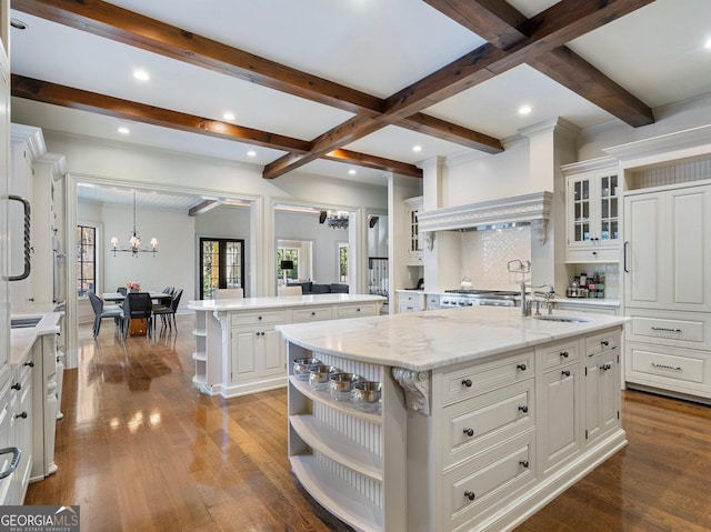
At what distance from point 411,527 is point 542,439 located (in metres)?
0.87

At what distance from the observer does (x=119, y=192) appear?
8.25m

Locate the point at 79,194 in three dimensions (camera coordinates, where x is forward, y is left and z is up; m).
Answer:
(8.22, 5.86, 1.51)

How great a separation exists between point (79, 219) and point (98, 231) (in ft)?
1.64

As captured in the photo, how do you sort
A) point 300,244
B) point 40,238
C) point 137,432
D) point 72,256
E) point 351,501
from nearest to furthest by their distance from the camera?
1. point 351,501
2. point 137,432
3. point 40,238
4. point 72,256
5. point 300,244

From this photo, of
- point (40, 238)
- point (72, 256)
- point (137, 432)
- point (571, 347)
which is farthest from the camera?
point (72, 256)

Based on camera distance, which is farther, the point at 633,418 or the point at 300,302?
the point at 300,302

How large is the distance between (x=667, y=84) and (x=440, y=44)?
2.33 meters

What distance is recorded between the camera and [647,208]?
368 centimetres

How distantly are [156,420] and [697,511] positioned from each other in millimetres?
3536

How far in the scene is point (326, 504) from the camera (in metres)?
1.89

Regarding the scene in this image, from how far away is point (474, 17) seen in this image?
2307mm

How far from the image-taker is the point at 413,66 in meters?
3.18

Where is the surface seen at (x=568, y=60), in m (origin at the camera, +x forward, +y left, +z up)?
(2.94, -1.61, 1.56)

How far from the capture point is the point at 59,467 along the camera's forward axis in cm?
239

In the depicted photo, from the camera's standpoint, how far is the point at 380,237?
32.8 ft

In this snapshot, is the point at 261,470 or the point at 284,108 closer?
the point at 261,470

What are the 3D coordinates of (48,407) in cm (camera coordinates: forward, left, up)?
(229, 181, -83)

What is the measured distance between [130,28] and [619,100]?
4.05 m

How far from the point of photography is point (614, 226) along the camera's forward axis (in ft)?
13.7

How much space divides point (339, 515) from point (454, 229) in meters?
4.36

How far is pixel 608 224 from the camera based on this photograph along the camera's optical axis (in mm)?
4234

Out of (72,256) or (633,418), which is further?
(72,256)
